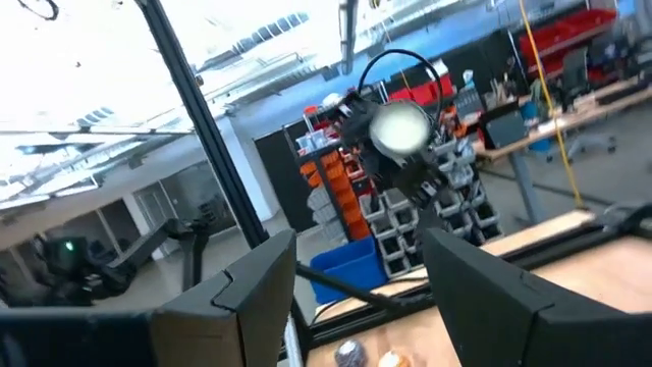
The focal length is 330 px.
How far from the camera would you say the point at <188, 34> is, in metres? ~3.72 m
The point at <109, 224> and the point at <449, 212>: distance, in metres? ~5.07 m
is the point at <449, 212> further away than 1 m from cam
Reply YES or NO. YES
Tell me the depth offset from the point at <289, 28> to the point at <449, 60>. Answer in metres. ~0.67 m
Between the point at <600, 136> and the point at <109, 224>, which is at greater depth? the point at <109, 224>
